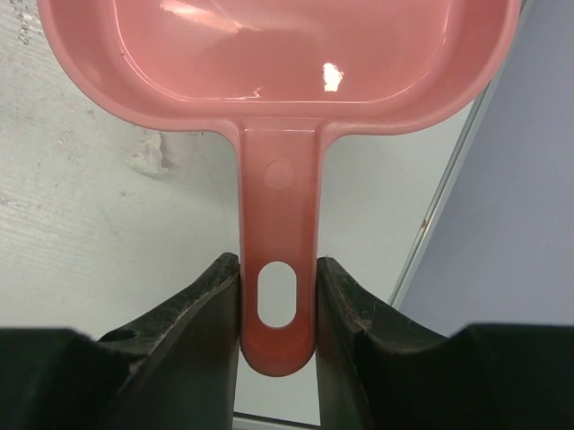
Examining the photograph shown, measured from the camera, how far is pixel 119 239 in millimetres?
289

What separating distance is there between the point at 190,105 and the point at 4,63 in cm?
19.9

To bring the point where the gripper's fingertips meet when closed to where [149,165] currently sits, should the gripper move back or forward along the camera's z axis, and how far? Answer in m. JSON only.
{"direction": "forward", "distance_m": 0.138}

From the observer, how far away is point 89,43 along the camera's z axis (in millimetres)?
118

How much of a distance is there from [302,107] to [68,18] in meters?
0.074

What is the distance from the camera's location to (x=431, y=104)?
0.387ft

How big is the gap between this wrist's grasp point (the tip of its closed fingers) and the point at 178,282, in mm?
185

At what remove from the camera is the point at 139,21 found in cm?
12.7

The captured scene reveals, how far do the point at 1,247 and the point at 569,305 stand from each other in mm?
411

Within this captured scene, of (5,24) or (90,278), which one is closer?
(5,24)

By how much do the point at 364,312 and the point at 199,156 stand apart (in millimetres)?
239

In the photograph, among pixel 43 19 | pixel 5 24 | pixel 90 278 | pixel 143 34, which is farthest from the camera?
pixel 90 278

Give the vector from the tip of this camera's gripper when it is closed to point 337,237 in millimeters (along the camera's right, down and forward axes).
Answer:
(50, 3, 208)

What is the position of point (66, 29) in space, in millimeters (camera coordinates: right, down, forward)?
(-63, -53, 110)

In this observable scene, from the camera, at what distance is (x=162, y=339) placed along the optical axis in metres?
0.068

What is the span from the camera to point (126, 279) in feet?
0.968

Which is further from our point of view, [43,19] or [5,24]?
[5,24]

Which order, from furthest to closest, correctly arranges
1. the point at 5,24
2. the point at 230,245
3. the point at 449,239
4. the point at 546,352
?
the point at 449,239
the point at 230,245
the point at 5,24
the point at 546,352

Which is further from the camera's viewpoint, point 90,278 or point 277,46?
point 90,278

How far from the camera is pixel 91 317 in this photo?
0.953 ft

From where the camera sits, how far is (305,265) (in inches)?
4.69

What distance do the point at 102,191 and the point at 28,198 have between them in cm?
4.7

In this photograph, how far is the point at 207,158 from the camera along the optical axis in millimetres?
303

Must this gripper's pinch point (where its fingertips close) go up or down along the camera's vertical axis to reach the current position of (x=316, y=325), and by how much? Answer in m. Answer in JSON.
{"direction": "down", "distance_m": 0.018}

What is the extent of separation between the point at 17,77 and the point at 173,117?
8.03 inches

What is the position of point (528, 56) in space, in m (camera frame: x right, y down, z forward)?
(0.252, -0.165, 0.403)

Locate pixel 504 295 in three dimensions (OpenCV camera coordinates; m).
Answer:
(0.190, 0.070, 0.338)
